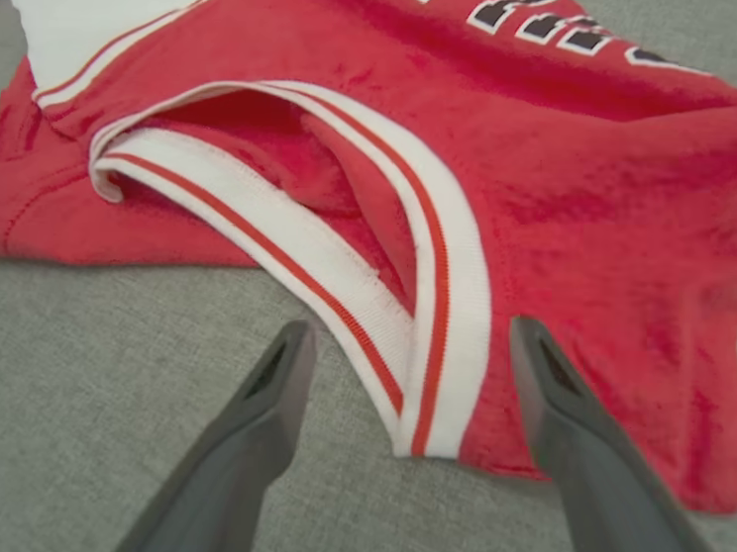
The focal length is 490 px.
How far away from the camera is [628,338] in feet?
0.355

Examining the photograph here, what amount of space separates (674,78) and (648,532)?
0.127 meters

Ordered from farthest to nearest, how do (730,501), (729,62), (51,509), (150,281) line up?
1. (729,62)
2. (150,281)
3. (51,509)
4. (730,501)

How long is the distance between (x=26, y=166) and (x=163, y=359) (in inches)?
3.79

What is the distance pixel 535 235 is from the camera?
0.126m

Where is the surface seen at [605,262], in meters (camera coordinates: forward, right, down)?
(0.117, 0.059, -0.003)

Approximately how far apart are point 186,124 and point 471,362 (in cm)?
12.7

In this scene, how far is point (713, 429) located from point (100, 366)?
162 mm

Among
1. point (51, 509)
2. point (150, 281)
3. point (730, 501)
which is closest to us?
point (730, 501)

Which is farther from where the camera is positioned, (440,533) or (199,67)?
(199,67)

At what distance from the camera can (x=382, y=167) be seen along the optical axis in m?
0.142

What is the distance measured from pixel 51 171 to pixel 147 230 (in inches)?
1.84

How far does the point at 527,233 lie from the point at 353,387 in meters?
0.062

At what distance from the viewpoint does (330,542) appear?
0.112 meters

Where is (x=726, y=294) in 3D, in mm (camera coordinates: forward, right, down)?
(107, 82, 4)

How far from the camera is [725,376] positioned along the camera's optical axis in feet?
0.337

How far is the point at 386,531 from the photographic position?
0.362ft

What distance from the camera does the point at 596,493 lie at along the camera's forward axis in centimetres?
6.6

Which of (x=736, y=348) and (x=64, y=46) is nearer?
(x=736, y=348)

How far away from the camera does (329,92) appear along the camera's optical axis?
6.54 inches

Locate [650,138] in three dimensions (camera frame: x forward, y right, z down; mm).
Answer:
(119, 71, -35)

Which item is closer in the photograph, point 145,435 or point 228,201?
point 145,435

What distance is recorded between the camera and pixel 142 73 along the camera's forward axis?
205 millimetres
